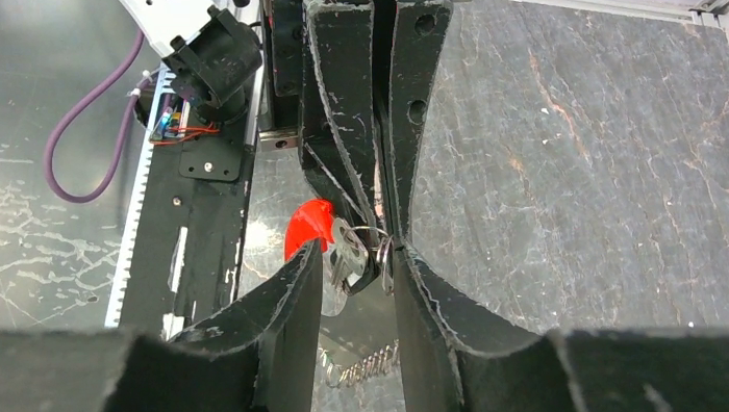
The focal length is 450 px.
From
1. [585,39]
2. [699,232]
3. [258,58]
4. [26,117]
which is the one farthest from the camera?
[585,39]

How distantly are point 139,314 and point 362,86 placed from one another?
42.4 cm

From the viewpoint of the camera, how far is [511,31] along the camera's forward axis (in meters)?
0.648

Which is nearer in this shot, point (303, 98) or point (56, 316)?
point (303, 98)

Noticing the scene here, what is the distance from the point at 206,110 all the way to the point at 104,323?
0.827ft

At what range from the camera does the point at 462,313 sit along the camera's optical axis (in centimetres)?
8.6

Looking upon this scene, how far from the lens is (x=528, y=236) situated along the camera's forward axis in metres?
0.560

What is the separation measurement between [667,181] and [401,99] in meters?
0.595

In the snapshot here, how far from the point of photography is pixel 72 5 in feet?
1.858

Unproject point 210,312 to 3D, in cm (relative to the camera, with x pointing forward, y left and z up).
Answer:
(48.6, 16.6, -11.5)

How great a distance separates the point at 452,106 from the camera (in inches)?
23.60

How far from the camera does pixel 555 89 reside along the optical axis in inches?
24.77

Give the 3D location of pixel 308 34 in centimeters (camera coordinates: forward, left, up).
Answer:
(14.8, 1.8, 5.7)

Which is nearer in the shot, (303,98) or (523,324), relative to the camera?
(303,98)

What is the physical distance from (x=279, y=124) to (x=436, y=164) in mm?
379

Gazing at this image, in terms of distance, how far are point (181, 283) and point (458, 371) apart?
48.7 cm

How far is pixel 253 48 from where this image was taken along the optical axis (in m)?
0.442

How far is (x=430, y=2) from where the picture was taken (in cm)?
14.7

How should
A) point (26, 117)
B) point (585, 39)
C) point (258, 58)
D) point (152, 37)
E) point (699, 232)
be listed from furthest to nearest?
point (585, 39) → point (699, 232) → point (26, 117) → point (258, 58) → point (152, 37)

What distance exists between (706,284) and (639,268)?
0.092 m

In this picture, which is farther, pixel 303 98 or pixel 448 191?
pixel 448 191

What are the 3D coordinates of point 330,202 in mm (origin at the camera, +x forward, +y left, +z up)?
(215, 16, 2)

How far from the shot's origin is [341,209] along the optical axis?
211mm
